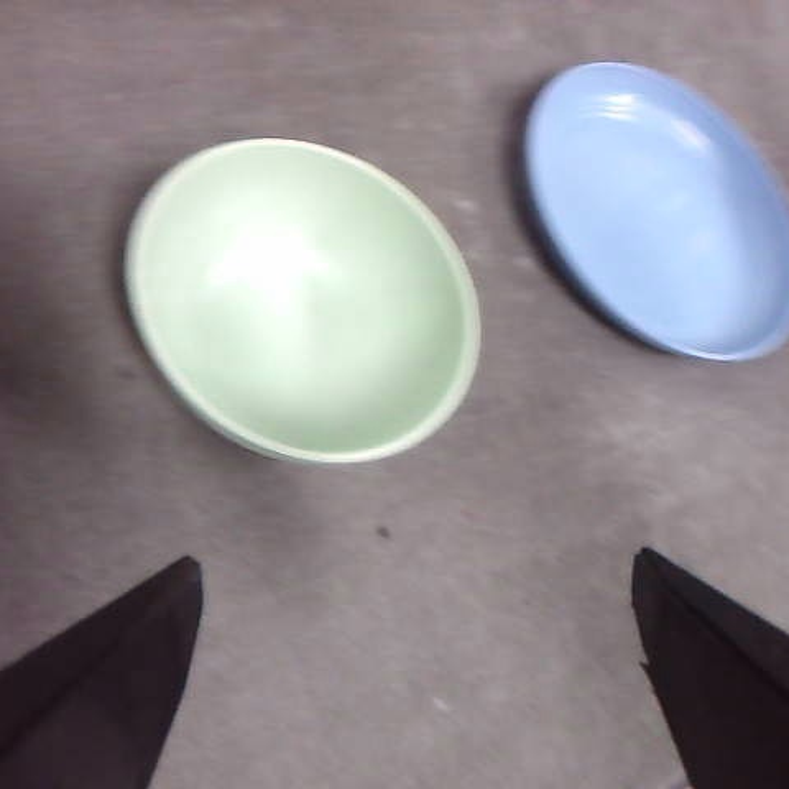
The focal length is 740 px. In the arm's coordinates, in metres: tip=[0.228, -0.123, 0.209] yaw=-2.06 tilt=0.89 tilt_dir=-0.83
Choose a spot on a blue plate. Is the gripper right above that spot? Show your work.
Blue plate: pixel (664, 214)
Going straight down, the gripper lands at: (232, 683)
Offset right in the picture: about 0.237 m
Offset up in the picture: about 0.285 m
Picture right, in the arm's axes = (cos(yaw), sin(yaw)) = (cos(-2.06), sin(-2.06)) = (-0.470, -0.883)
Picture up, in the arm's axes = (-sin(yaw), cos(yaw)) = (0.883, -0.470)
Move = offset right * picture right + offset up * picture up = 0.237 * (-0.470, -0.883) + 0.285 * (0.883, -0.470) = (0.140, -0.343) m
Target = tip + move = (0.228, -0.123) + (0.140, -0.343) = (0.368, -0.466) m
Distance to move = sqrt(0.140^2 + (-0.343)^2) = 0.370 m
Lined up (within 0.02 m)? 0.370 >= 0.02, so no
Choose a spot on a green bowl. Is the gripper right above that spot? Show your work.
Green bowl: pixel (303, 299)
Going straight down, the gripper lands at: (232, 683)
Offset right in the picture: about 0.011 m
Offset up in the picture: about 0.161 m
Picture right, in the arm's axes = (cos(yaw), sin(yaw)) = (cos(-2.06), sin(-2.06)) = (-0.470, -0.883)
Picture up, in the arm's axes = (-sin(yaw), cos(yaw)) = (0.883, -0.470)
Move = offset right * picture right + offset up * picture up = 0.011 * (-0.470, -0.883) + 0.161 * (0.883, -0.470) = (0.137, -0.085) m
Target = tip + move = (0.228, -0.123) + (0.137, -0.085) = (0.365, -0.208) m
Distance to move = sqrt(0.137^2 + (-0.085)^2) = 0.161 m
Lined up (within 0.02 m)? 0.161 >= 0.02, so no
